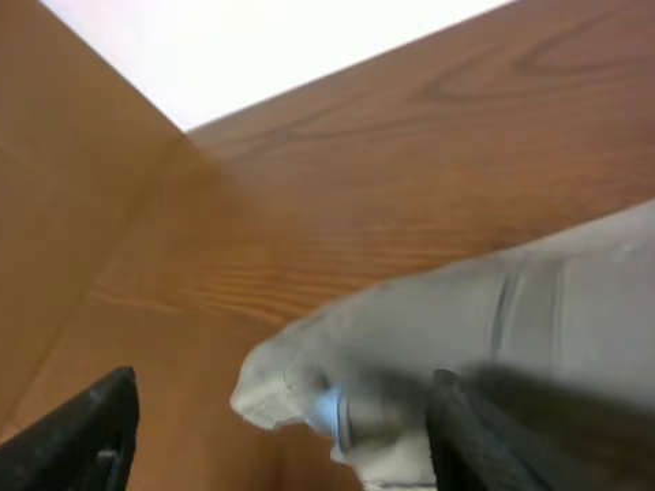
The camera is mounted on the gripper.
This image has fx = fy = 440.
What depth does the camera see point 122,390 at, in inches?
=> About 3.2 inches.
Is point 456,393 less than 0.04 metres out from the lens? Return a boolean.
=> False
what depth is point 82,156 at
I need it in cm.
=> About 67.5 centimetres.
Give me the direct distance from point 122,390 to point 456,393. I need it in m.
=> About 0.064 metres.
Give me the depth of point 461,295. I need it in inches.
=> About 10.9 inches.
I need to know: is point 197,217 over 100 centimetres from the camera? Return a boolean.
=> False
